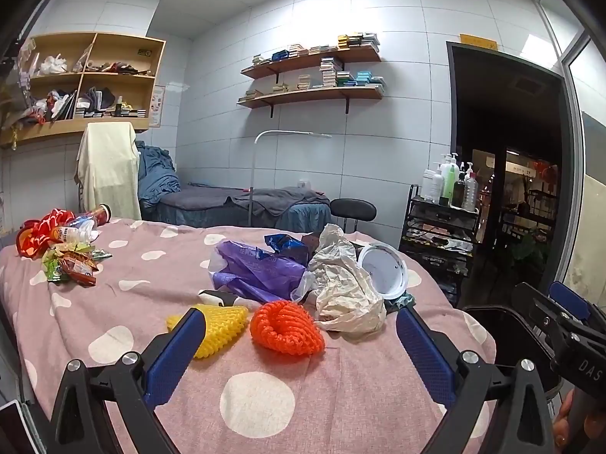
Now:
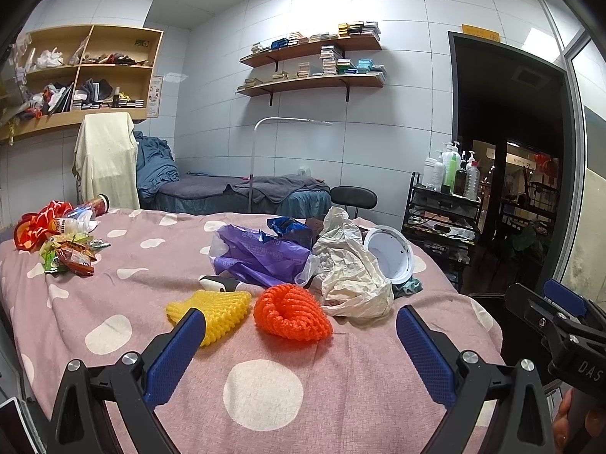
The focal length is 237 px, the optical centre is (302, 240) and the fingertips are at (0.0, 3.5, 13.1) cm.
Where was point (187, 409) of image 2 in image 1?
[185, 416]
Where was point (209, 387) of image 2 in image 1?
[207, 396]
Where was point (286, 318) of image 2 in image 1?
[280, 334]
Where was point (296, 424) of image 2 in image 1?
[287, 433]
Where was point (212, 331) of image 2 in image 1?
[210, 344]
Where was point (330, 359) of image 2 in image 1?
[322, 372]
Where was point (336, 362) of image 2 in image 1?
[327, 375]
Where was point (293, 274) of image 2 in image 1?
[289, 289]
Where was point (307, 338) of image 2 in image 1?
[299, 353]
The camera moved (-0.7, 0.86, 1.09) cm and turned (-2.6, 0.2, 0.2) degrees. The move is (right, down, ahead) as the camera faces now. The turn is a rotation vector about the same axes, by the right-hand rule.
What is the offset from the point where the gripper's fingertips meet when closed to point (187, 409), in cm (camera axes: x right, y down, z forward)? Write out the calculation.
Same point in image 1: (185, 416)
Lens distortion: too large to triangulate
Depth ~ 13.2 cm
Right of the camera ~ -8.9 cm
Down from the camera ~ 13.0 cm
Offset = (right, down, depth) - fingertips = (-8.9, 13.0, 13.2) - (0.0, 3.5, 13.1) = (-8.9, 9.5, 0.1) cm
Is that point where the fingertips would close? no
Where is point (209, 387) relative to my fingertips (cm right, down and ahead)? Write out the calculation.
Same point in image 1: (207, 396)
Lens distortion: too large to triangulate
Depth ~ 15.7 cm
Right of the camera ~ -7.6 cm
Down from the camera ~ 12.1 cm
Offset = (right, down, depth) - fingertips = (-7.6, 12.1, 15.7) - (0.0, 3.5, 13.1) = (-7.6, 8.6, 2.6) cm
Is that point where the fingertips would close? no
